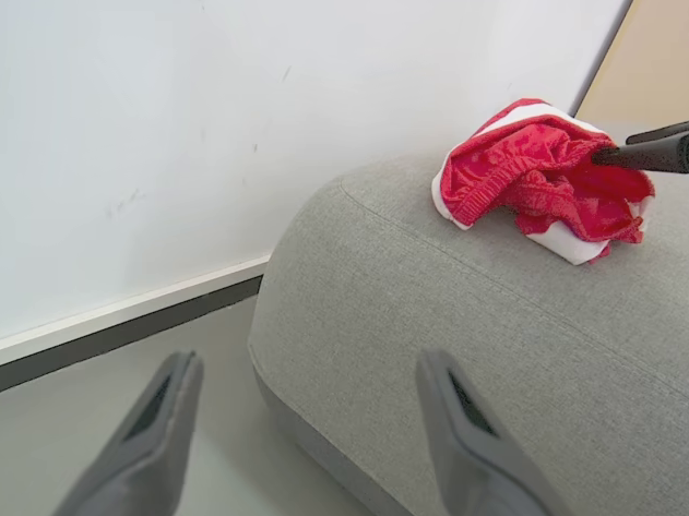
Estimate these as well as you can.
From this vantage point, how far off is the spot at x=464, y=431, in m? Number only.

0.083

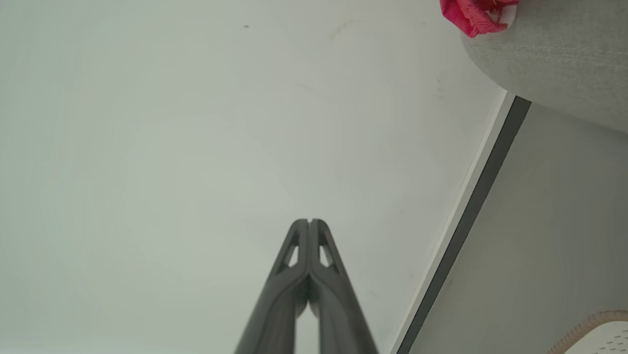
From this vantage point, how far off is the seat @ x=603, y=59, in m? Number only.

0.182

